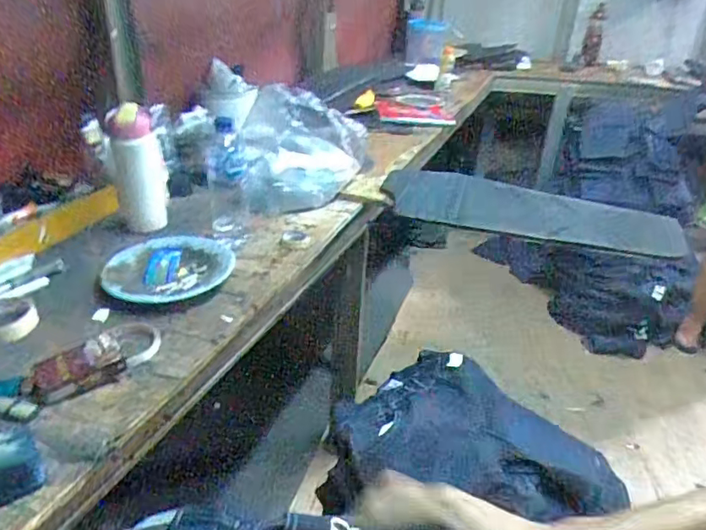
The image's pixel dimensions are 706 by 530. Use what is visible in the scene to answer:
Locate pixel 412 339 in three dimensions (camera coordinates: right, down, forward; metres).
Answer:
(0.244, 0.306, 2.253)

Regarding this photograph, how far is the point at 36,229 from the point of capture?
94.6 centimetres

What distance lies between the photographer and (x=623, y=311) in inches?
83.50

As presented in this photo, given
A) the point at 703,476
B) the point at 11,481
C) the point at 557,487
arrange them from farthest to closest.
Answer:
the point at 703,476, the point at 557,487, the point at 11,481

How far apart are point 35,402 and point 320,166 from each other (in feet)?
2.271

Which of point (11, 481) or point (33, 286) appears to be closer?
point (11, 481)

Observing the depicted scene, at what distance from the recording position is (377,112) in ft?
6.123

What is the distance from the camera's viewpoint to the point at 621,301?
2138 millimetres

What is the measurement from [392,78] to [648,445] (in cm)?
174.6

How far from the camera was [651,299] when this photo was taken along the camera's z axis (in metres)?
2.115

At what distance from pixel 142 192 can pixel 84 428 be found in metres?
0.622

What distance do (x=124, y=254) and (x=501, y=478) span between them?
678mm

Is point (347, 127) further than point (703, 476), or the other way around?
point (703, 476)

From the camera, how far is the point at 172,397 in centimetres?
65.8

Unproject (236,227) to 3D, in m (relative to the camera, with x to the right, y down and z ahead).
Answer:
(-0.211, -0.068, 0.990)

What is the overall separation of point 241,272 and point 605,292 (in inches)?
64.57

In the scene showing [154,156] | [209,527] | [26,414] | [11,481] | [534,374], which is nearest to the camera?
[209,527]

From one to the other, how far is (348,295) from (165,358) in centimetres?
58.9

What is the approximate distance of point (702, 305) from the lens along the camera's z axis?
7.072ft

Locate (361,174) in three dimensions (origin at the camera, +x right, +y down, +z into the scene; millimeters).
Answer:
(18, -202, 1223)

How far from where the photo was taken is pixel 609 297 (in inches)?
82.73

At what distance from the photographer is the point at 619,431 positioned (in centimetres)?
194.7

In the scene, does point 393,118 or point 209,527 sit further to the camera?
point 393,118
